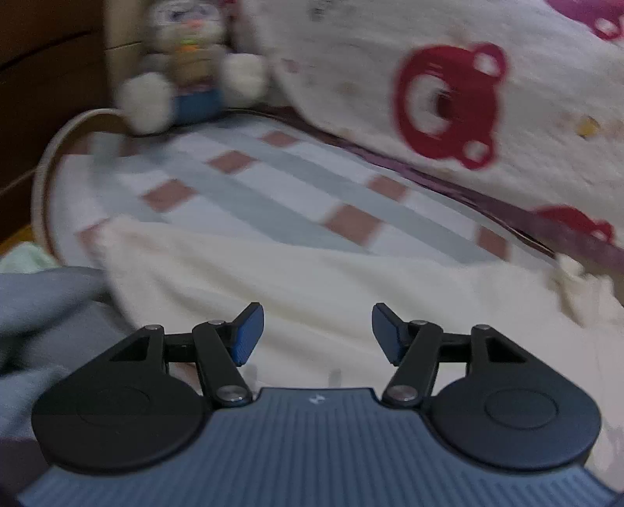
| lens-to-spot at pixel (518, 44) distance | 306 millimeters |
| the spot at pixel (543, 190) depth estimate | 397 millimeters |
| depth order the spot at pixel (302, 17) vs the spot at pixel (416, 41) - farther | The spot at pixel (302, 17) |
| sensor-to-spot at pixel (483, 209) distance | 490 millimeters |
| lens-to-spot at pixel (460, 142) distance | 464 millimeters |
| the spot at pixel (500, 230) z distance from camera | 453 millimeters |
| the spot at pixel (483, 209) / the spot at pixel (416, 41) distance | 337 millimeters |
